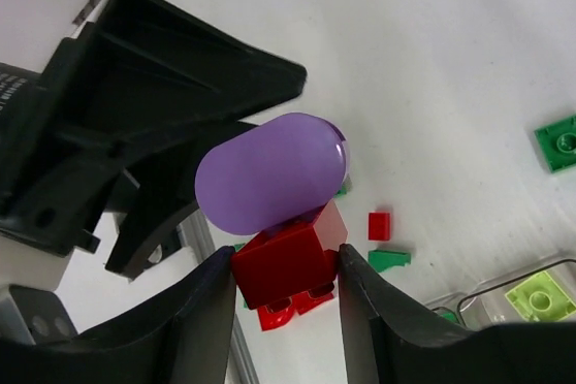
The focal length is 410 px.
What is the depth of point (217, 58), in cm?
16.7
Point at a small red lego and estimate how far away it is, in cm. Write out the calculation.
Pixel: (379, 219)
Edge pixels: (379, 212), (379, 241)
Span in the image = 241 − 212 = 29 px
Real span ≈ 2.4 cm
Depth = focal length × real span / span in the image = 410 × 2.4 / 29 = 33.9 cm
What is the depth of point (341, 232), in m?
0.17
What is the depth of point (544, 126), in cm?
27.0
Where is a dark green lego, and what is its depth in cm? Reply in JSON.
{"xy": [570, 141], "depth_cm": 26.6}
